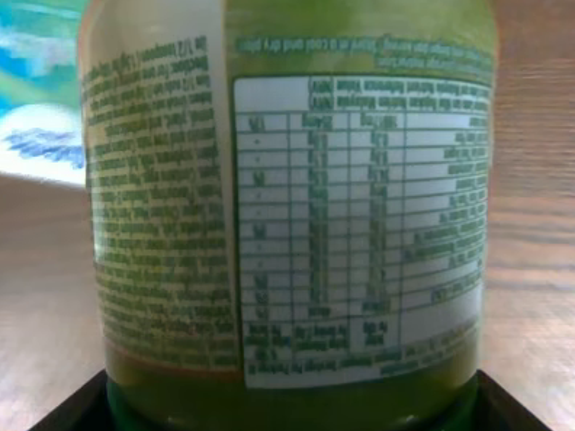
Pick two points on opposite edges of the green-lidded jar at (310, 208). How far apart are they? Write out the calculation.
Physical span ≈ 6.0 cm
Edge pixels: (92, 208), (485, 208)
Span in pixels = 485 - 92 = 393 px
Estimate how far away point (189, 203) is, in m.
0.06
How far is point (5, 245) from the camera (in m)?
0.19
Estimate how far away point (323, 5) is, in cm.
5.7
